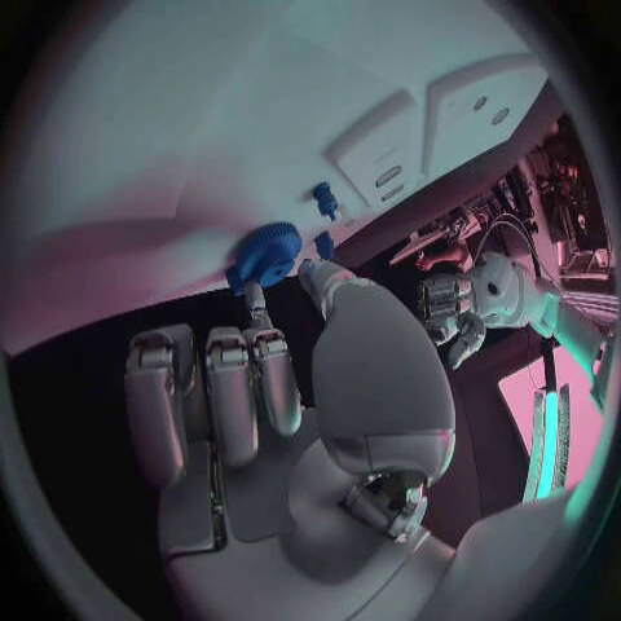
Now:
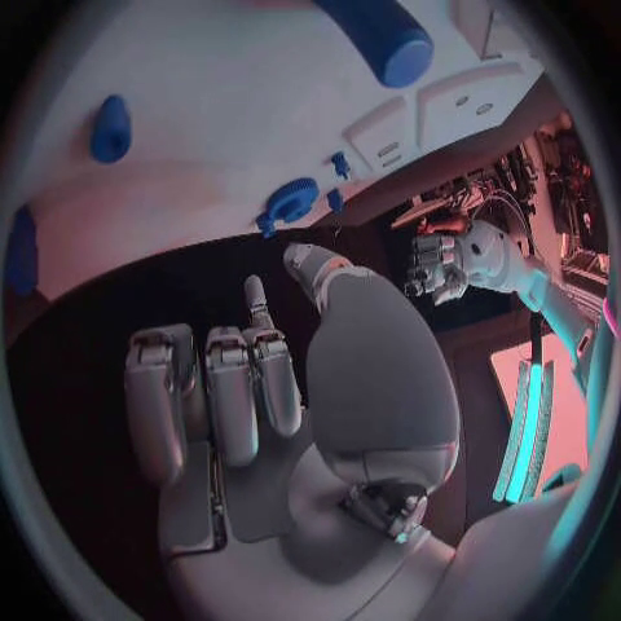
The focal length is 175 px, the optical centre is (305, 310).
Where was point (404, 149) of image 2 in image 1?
[407, 175]
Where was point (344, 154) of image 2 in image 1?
[330, 185]
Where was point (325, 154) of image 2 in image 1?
[302, 186]
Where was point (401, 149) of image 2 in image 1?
[404, 175]
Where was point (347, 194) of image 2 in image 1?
[338, 238]
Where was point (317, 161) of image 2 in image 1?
[292, 196]
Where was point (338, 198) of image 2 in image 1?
[328, 243]
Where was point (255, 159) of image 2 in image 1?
[188, 201]
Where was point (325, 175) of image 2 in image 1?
[306, 215]
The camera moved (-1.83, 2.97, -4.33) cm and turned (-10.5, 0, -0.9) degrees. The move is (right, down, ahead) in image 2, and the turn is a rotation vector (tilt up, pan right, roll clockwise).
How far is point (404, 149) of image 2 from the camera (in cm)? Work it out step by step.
Match in image 1: (407, 175)
Lens distortion: too large to triangulate
Depth ≈ 14.8 cm
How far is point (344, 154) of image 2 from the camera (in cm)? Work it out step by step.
Match in image 1: (330, 185)
Lens distortion: too large to triangulate
Depth ≈ 14.2 cm
